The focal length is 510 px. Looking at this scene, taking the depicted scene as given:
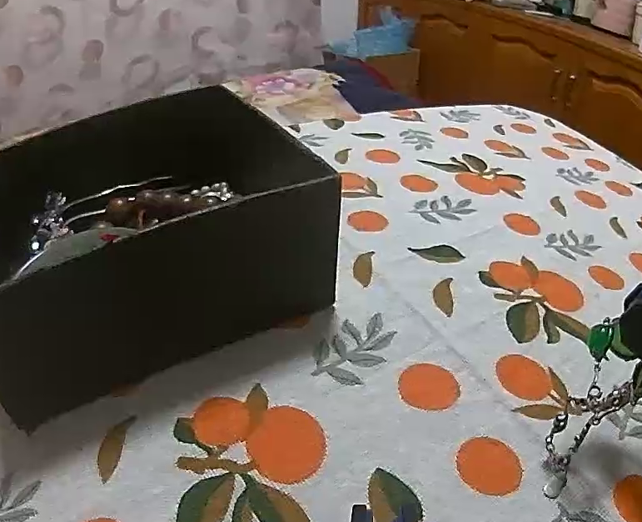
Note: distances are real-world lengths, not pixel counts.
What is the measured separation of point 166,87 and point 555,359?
2071 millimetres

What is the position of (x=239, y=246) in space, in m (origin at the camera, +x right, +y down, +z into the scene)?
(-0.025, -0.005, 0.160)

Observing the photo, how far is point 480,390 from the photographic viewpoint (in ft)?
0.543

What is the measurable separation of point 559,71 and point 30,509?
5.171 feet

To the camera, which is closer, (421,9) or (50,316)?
(50,316)

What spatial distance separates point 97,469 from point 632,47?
164.1 centimetres

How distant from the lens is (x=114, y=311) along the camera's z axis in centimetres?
14.8

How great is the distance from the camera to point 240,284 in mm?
169

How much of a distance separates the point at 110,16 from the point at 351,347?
1985mm

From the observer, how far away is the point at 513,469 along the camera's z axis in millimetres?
140

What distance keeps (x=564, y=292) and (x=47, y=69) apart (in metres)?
2.014

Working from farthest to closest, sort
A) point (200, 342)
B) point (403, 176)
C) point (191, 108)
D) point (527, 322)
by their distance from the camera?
point (403, 176) → point (191, 108) → point (527, 322) → point (200, 342)

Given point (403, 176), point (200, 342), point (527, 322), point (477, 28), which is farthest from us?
point (477, 28)

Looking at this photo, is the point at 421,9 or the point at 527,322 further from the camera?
the point at 421,9

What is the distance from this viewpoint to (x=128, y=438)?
0.149 metres

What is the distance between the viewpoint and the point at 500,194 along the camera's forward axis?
281mm

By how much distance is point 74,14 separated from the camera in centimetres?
161.0

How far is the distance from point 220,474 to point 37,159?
0.178m

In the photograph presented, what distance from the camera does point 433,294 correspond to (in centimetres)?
20.6

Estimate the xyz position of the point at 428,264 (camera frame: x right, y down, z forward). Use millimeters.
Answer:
(47, 1, 223)

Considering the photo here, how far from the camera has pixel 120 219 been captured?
0.218 meters

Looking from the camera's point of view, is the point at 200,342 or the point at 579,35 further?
the point at 579,35

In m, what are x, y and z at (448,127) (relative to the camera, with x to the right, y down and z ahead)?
(0.090, -0.102, 0.364)
